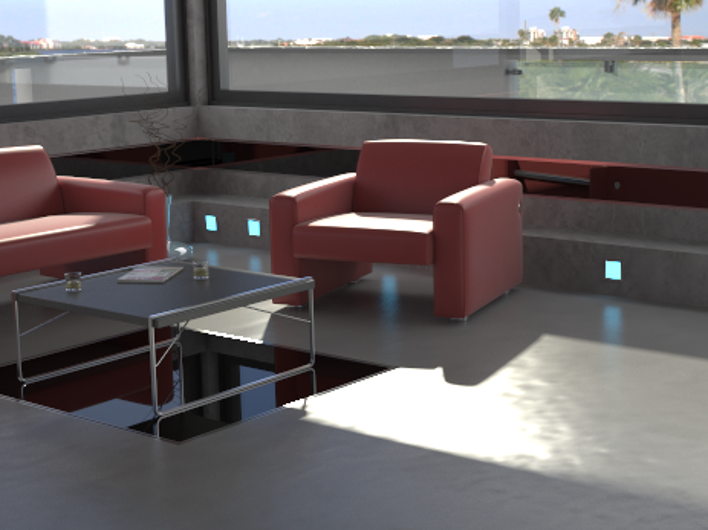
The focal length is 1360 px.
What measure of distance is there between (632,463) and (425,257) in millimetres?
2373

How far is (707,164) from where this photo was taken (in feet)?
25.6

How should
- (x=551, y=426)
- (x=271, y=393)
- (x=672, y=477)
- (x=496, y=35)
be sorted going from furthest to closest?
(x=496, y=35) → (x=271, y=393) → (x=551, y=426) → (x=672, y=477)

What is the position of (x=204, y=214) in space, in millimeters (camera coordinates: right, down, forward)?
(-1104, -372, 9987)

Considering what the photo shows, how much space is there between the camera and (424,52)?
9.19 metres

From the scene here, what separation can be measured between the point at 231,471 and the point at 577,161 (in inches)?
159

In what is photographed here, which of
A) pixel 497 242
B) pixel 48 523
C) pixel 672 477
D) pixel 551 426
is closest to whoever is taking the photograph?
pixel 48 523

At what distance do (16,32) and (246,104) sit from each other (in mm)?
1833

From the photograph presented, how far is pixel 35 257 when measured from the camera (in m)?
7.27

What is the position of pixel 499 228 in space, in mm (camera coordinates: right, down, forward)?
(816, -206, 7610)

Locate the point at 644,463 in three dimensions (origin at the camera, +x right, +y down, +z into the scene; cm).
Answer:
(107, 73, 502)

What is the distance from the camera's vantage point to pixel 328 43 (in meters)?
9.72

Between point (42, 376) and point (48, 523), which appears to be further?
point (42, 376)

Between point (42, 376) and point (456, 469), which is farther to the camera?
point (42, 376)

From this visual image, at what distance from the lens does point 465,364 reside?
646 centimetres

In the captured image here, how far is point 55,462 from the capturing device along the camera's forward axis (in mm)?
5183

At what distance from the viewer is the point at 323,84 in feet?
32.2

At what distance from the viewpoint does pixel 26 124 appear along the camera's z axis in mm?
9196

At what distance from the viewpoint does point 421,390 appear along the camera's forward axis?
238 inches

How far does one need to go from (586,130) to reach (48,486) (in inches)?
177

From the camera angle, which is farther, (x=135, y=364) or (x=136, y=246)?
(x=136, y=246)

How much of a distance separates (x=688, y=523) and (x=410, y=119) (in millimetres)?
5074

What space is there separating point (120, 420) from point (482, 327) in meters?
2.25
